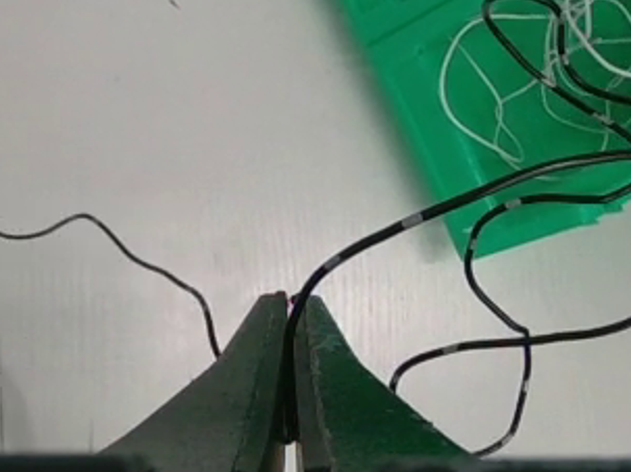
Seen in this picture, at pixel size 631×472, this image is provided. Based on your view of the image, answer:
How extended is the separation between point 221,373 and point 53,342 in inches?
12.35

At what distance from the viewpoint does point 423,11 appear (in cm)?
39.1

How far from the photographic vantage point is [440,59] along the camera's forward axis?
404 millimetres

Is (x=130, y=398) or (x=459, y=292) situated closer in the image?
(x=130, y=398)

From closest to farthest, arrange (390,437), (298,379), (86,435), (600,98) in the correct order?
1. (390,437)
2. (298,379)
3. (86,435)
4. (600,98)

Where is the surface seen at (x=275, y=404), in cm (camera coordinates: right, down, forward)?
(-0.5, 2.0, 9.8)

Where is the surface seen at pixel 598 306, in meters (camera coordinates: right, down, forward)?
(0.159, 0.040, 0.463)

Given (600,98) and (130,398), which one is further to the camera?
(600,98)

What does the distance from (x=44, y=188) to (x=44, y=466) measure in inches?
15.23

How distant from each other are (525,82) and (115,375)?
10.63 inches

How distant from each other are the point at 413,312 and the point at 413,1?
0.16 m

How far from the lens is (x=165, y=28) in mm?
419

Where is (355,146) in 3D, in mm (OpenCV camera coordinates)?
(21, -48, 437)

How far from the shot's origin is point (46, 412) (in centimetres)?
39.1

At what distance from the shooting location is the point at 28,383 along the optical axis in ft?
1.28

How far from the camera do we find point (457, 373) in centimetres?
44.0

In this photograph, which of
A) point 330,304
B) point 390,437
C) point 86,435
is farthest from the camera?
point 330,304

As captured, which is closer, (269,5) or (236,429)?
(236,429)

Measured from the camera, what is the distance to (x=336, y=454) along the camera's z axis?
7.8 cm

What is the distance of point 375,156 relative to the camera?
1.440 ft

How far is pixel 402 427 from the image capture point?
8.6cm

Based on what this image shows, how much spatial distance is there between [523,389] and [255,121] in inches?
8.05

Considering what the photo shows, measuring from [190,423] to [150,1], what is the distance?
367 mm
